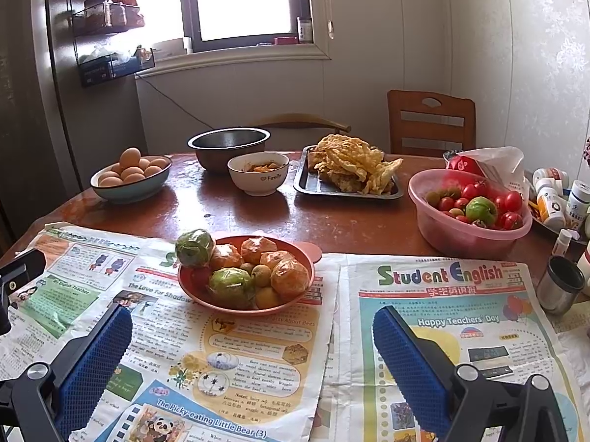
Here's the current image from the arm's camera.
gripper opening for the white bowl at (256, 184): 0.101 m
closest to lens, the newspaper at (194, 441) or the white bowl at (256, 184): the newspaper
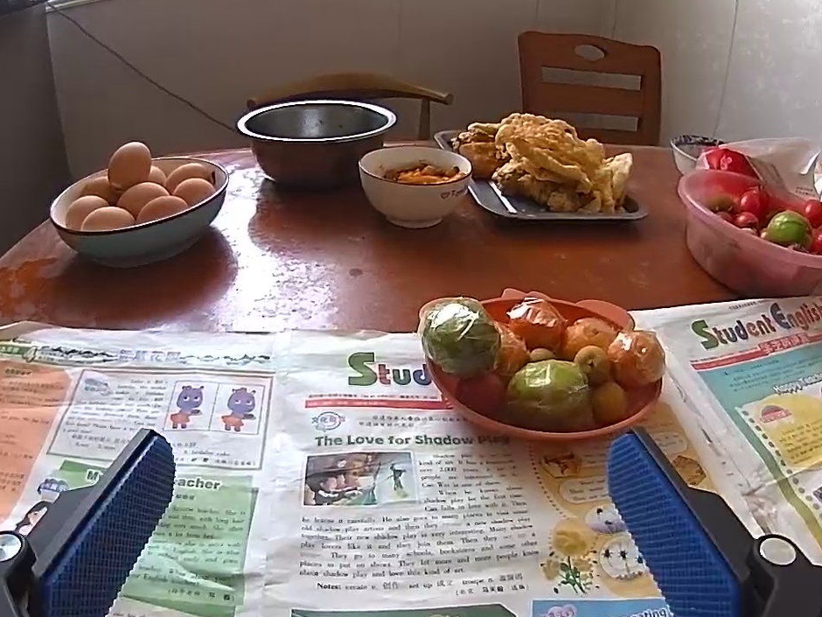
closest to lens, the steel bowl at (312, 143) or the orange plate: the orange plate
